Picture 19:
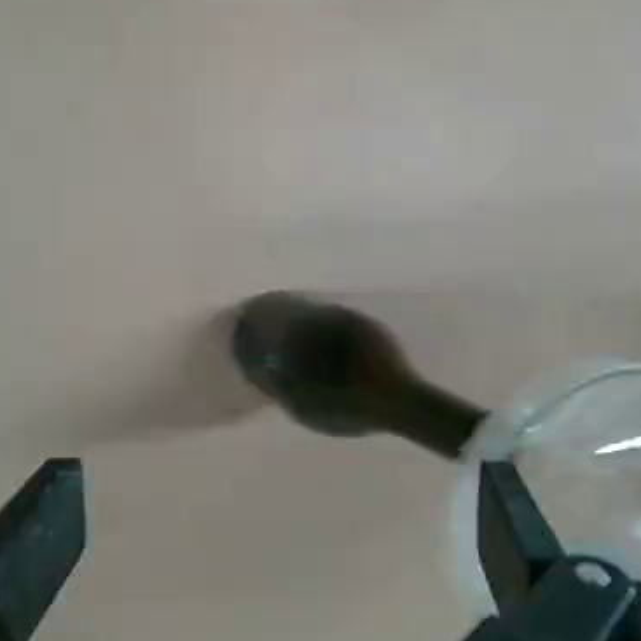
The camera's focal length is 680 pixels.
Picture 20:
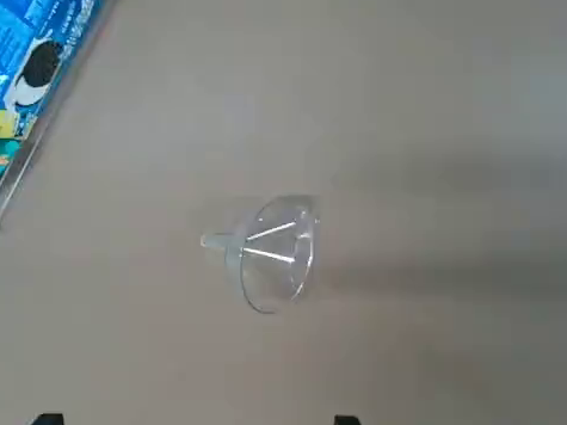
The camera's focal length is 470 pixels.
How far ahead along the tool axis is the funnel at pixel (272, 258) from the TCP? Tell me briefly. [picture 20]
34.6 cm more.
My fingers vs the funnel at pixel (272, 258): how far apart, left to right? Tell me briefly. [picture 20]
Probably 5.2 cm to the right.
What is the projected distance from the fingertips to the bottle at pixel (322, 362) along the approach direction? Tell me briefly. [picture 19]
About 25.6 cm.
